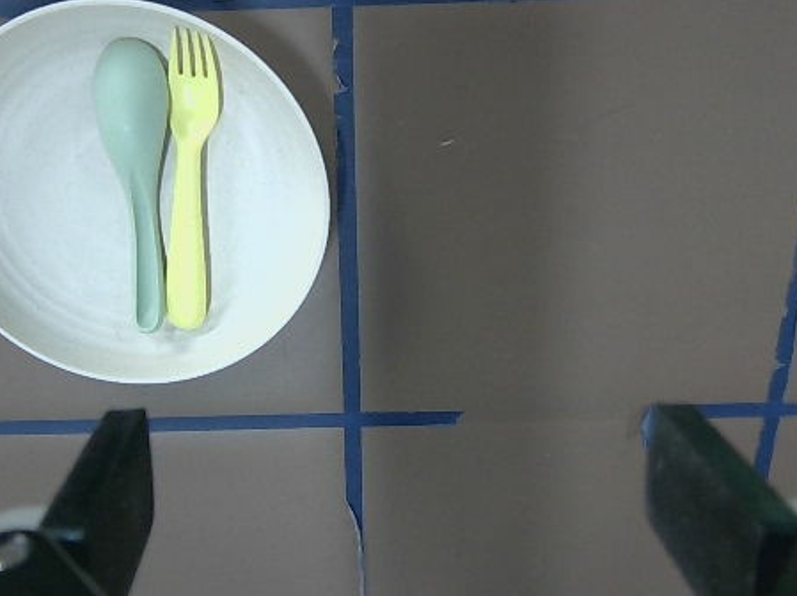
**Tell me how far the end effector's fingertips are from the pale-yellow fork. Measure in inches.**
10.8 inches

